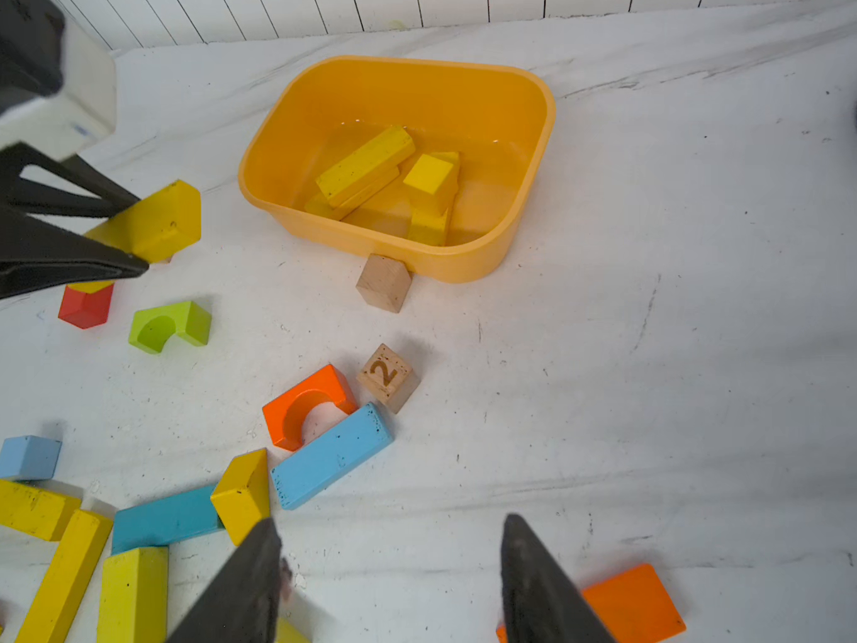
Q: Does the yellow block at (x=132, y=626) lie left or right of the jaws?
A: Left, I think.
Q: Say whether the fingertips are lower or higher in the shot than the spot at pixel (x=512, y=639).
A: The fingertips are higher in the shot.
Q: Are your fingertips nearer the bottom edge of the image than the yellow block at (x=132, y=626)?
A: No.
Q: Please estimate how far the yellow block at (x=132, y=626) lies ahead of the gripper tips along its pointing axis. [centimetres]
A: The yellow block at (x=132, y=626): 9.0cm.
